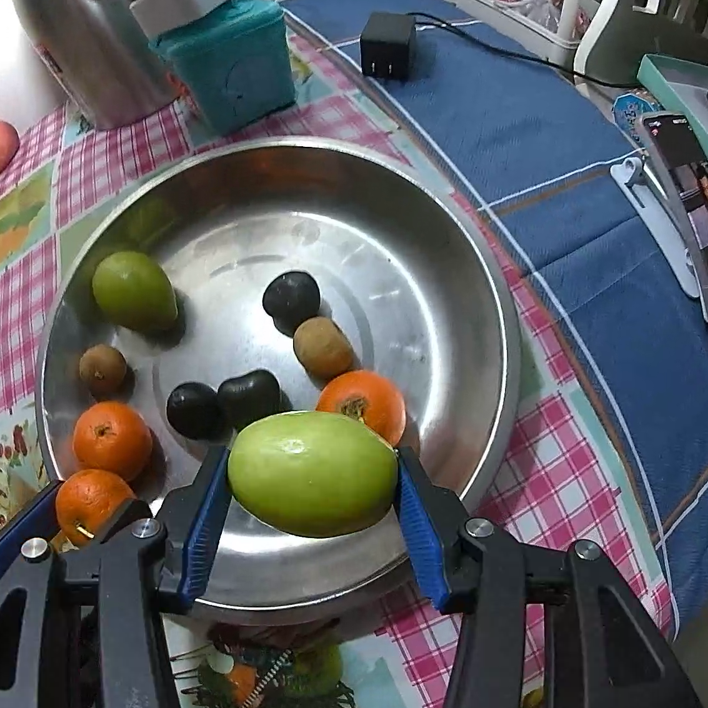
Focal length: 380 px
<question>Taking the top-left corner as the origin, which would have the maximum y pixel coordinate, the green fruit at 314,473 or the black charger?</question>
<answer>the green fruit</answer>
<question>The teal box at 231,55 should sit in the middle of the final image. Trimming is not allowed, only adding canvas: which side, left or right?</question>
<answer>left</answer>
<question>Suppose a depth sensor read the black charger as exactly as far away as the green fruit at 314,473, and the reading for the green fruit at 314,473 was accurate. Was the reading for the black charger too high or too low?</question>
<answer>too low</answer>
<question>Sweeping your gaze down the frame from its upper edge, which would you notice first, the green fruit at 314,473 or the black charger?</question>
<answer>the black charger</answer>
